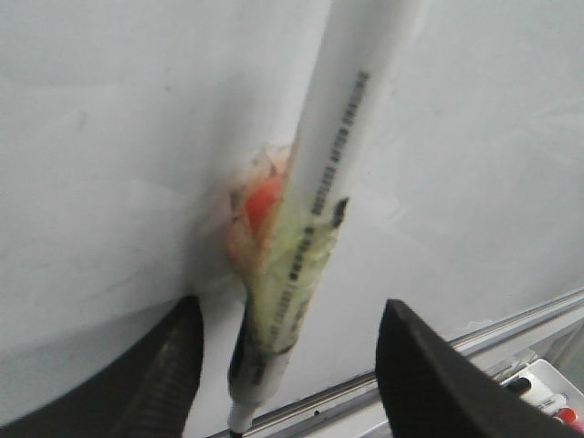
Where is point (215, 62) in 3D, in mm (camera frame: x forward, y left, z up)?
(81, 14, 25)

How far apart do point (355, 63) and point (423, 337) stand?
2.20 inches

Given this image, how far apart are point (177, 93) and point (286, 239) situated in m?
0.038

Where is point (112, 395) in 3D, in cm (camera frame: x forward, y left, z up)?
(7.0, 2.8, -3.0)

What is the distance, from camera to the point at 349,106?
0.084 m

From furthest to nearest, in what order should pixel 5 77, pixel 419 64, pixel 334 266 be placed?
pixel 334 266, pixel 419 64, pixel 5 77

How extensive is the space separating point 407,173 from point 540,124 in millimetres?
72

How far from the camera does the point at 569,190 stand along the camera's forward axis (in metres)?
0.236

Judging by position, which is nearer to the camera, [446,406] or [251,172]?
[446,406]

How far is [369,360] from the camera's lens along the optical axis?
0.199 m

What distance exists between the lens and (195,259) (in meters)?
0.105

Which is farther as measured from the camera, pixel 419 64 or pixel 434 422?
pixel 419 64

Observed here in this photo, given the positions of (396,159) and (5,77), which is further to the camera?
(396,159)

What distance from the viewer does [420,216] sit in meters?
0.154

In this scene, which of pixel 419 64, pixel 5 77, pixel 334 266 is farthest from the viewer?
pixel 334 266

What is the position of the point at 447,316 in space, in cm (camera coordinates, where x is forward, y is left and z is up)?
(23.2, -7.9, -5.9)

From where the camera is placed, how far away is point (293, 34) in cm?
8.8

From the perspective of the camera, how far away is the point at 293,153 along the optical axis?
95 millimetres

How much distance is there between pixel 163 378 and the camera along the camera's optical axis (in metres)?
0.081

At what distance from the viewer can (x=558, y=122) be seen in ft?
0.588

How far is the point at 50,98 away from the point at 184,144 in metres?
0.024

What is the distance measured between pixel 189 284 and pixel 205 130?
0.132 feet

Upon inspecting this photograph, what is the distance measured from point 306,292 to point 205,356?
0.041m
